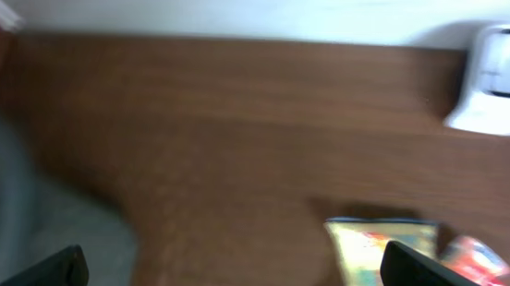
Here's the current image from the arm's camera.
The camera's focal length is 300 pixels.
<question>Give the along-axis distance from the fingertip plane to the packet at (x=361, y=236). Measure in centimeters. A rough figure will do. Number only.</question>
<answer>24</answer>
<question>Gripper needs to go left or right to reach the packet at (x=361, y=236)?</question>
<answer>right</answer>
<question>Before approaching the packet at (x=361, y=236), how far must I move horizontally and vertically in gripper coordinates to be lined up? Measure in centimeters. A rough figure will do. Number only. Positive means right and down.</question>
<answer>17, 20</answer>
